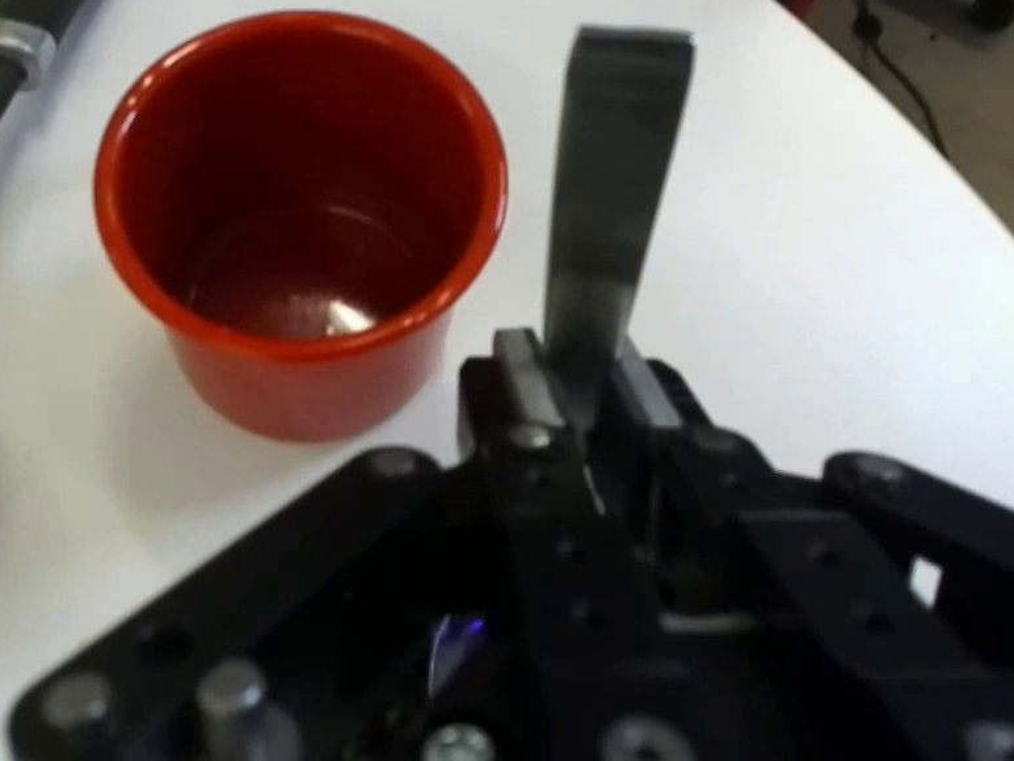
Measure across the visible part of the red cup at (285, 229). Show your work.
True size ≈ 8.9 cm
Opposite edges: (155, 314), (481, 102)
Apparent size = √((481 − 155)² + (314 − 102)²) = 389 px
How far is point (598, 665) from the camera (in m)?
0.081
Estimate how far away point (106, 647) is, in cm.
8.8
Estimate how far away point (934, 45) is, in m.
1.402
